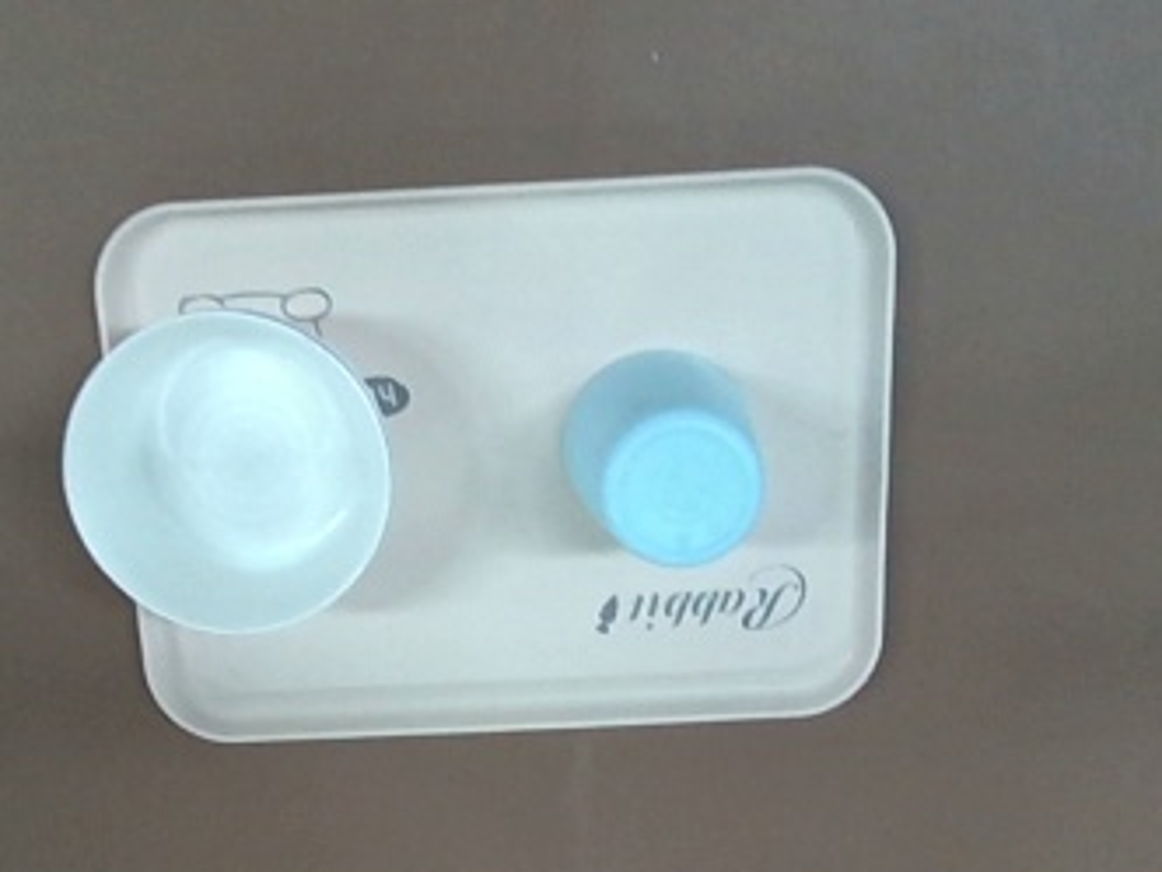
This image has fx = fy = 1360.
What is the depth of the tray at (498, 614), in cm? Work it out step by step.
Real span: about 22.0 cm
Edge pixels: (491, 189), (520, 727)
Span in the image = sqrt((520 - 491)^2 + (727 - 189)^2) = 539 px
Depth = focal length * real span / span in the image = 1360 * 22.0 / 539 = 55.5 cm
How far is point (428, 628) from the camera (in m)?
0.570
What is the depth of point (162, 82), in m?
0.508
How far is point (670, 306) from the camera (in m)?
0.529
